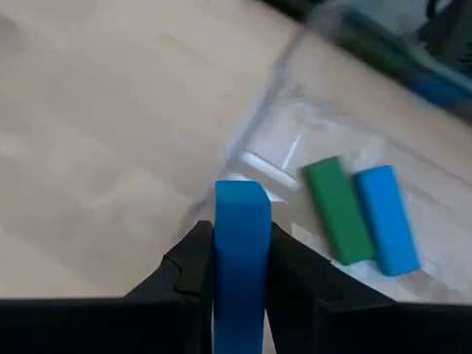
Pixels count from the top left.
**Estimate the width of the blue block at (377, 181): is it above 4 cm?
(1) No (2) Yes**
1

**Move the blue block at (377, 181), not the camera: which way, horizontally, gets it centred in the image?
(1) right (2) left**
2

